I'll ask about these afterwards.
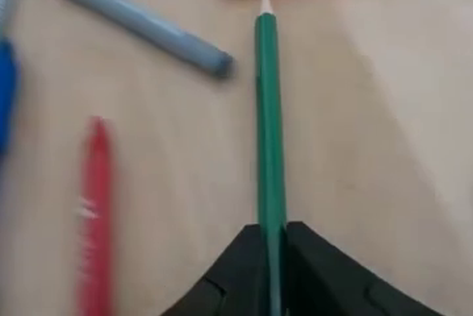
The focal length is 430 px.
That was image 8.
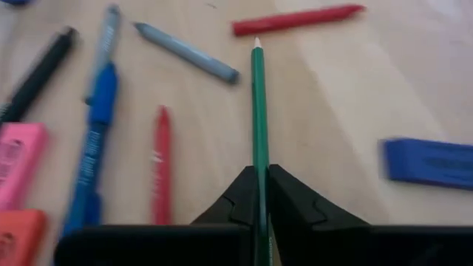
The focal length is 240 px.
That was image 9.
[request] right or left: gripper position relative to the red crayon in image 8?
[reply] Right
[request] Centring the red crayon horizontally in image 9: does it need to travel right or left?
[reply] Right
